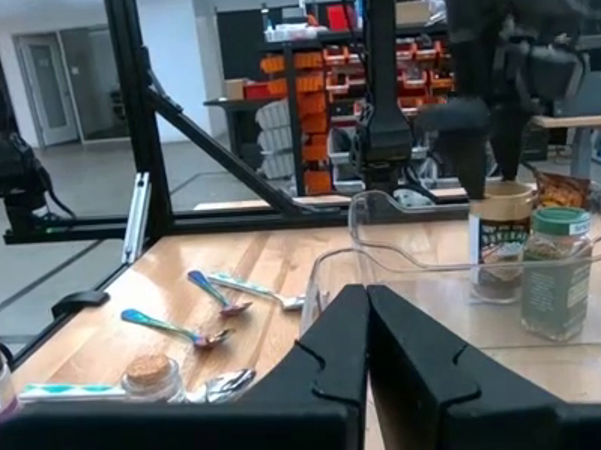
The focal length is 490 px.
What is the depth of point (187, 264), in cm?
67.1
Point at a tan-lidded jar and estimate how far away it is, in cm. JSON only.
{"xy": [499, 215], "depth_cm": 45.6}
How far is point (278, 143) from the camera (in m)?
2.807
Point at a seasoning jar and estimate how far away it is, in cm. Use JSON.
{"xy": [559, 240], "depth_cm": 38.8}
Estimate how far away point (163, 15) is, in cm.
466.7
